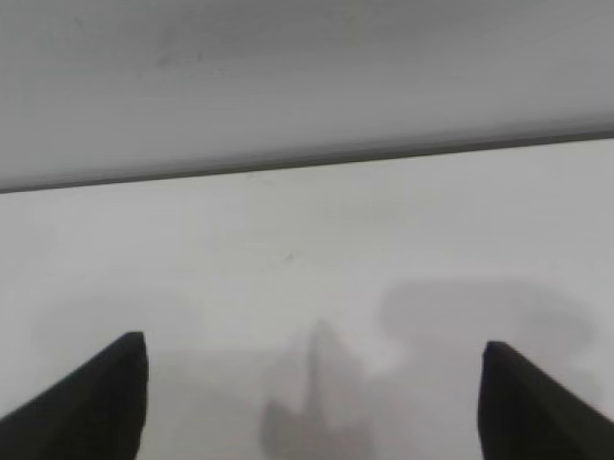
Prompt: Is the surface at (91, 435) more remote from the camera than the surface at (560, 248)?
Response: no

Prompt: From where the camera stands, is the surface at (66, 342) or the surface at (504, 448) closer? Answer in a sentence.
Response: Pretty sure it's the surface at (504, 448).

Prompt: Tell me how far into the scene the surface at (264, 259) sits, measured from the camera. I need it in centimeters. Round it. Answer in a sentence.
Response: The surface at (264, 259) sits about 34 centimetres away.

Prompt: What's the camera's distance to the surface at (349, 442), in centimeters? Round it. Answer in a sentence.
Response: It's about 29 centimetres away.

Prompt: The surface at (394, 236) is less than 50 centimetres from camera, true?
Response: yes

